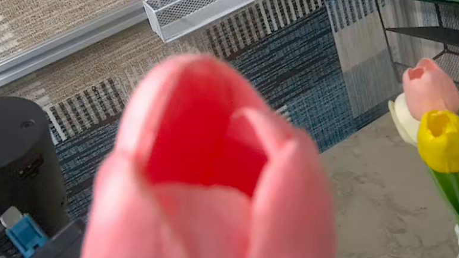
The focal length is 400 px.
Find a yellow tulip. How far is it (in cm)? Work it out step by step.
Location: (443, 134)
Opposite edges: (446, 110), (446, 172)
Apparent span = 172 - 110 = 62 px
Actual span ≈ 3.9 cm
Distance = focal length * actual span / apparent span = 400 * 3.9 / 62 = 25.2 cm
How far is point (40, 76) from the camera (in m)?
0.665
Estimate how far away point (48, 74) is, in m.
0.669
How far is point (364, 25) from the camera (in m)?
0.845
